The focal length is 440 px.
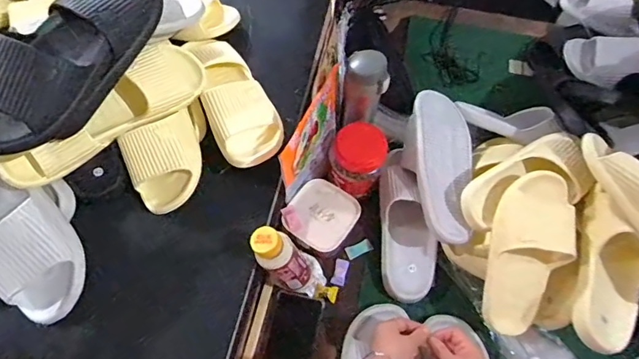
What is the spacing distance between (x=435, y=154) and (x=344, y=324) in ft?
1.034

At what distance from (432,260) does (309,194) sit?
9.23 inches

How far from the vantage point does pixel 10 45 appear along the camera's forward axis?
498mm

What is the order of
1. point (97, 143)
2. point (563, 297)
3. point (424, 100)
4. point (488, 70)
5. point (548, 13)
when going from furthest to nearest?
point (548, 13), point (488, 70), point (424, 100), point (563, 297), point (97, 143)

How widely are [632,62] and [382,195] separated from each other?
0.542 meters

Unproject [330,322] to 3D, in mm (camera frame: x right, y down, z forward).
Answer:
(17, 232, 708)

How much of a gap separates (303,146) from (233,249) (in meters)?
0.196

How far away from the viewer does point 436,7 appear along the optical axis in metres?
1.041

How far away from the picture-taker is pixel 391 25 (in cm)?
100.1

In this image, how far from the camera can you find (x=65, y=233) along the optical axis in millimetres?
591

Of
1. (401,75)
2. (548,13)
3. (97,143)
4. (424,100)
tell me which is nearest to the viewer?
(97,143)

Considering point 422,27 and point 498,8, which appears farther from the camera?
point 498,8

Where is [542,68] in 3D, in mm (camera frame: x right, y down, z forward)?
(472, -236, 926)

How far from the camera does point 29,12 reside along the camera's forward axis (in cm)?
69.6

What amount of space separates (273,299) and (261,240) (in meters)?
0.168

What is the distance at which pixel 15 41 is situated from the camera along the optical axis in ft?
1.634

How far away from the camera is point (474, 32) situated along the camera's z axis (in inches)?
40.27

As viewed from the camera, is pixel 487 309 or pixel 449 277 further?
pixel 449 277

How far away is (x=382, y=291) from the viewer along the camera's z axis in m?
0.738

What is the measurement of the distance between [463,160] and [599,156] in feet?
0.633

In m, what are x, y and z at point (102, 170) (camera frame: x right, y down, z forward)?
(-0.326, -0.014, 0.656)

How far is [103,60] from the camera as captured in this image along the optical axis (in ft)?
1.844

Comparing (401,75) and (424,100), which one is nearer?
(424,100)
